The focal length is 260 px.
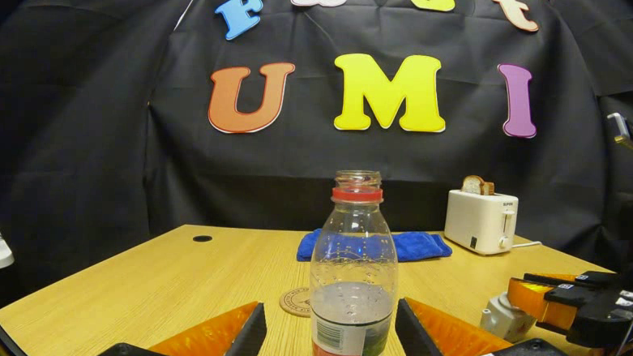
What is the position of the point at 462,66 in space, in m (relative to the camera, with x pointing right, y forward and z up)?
(0.450, 0.648, 0.414)

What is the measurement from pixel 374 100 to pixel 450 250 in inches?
19.75

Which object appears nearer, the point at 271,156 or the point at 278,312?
the point at 278,312

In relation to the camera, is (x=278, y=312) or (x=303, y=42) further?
(x=303, y=42)

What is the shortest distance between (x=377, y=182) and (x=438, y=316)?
99 millimetres

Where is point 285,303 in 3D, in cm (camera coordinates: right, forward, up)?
(-4.7, 32.2, -20.1)

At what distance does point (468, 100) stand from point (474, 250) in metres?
0.494

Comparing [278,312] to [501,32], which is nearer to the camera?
[278,312]

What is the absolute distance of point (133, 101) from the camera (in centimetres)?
70.4

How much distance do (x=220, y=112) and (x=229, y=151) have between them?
0.513ft

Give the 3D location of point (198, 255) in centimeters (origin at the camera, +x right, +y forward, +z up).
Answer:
(-26.4, 50.2, -18.7)

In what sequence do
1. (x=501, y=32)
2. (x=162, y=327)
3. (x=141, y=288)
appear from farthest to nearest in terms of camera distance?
(x=501, y=32) → (x=141, y=288) → (x=162, y=327)

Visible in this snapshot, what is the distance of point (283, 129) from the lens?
738 millimetres

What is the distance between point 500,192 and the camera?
24.88 inches

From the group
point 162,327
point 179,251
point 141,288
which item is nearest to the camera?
point 162,327

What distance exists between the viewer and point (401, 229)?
0.709 metres

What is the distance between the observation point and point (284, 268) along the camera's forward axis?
45.6 cm

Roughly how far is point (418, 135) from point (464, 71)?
0.304m

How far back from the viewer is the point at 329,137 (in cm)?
71.8

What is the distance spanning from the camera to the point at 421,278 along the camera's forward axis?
39.6cm

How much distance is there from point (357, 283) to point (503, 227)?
19.80 inches

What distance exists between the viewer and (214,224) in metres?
0.788

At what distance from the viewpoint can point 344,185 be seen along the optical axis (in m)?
0.156
